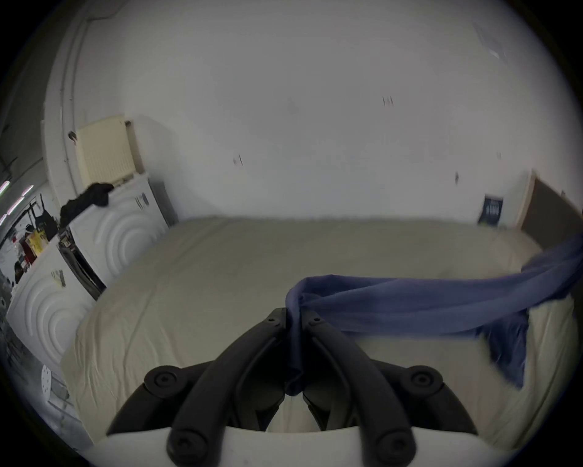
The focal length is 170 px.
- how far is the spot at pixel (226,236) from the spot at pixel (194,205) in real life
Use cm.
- 57.9 centimeters
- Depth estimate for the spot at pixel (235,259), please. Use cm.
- 46.6 centimeters
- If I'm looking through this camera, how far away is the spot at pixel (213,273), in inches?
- 16.8 inches
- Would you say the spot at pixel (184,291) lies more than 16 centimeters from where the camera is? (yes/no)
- Yes
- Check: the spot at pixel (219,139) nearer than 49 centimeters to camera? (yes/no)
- No
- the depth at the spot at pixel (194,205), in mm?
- 964 millimeters
